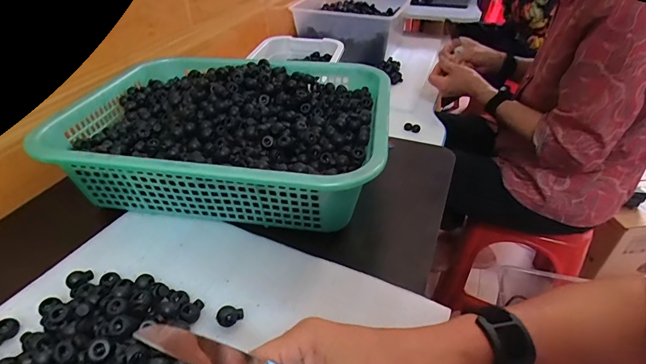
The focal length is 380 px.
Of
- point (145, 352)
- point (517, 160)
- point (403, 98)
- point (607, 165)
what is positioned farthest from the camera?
point (403, 98)

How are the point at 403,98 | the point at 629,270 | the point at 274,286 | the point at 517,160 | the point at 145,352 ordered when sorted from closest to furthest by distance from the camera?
the point at 145,352, the point at 274,286, the point at 517,160, the point at 403,98, the point at 629,270

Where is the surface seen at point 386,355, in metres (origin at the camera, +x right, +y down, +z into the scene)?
(0.037, 0.101, 0.220)

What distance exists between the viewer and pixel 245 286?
14.28 inches

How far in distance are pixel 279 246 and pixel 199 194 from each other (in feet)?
0.332

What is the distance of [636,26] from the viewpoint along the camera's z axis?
1.701 ft

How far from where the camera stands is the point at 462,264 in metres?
1.103

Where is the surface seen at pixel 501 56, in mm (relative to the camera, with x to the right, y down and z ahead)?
(471, -332, 995)

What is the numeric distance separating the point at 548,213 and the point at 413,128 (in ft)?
1.095

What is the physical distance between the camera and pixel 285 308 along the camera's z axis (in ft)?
1.130

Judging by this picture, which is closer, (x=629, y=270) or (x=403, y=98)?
(x=403, y=98)

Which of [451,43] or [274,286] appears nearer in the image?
[274,286]

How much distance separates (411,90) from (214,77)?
0.573 m

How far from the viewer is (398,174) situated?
505 millimetres

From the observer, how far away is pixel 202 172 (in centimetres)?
35.9

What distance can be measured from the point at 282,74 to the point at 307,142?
15.8cm

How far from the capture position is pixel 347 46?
3.655 ft

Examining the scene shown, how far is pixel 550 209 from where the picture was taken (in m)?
0.783

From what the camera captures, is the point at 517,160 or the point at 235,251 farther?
the point at 517,160

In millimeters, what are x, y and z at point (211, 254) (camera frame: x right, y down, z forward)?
(-118, 77, 398)

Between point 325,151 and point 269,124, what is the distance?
94 millimetres

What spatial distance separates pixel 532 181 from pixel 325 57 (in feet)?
1.794

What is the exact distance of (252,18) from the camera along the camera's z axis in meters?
0.932
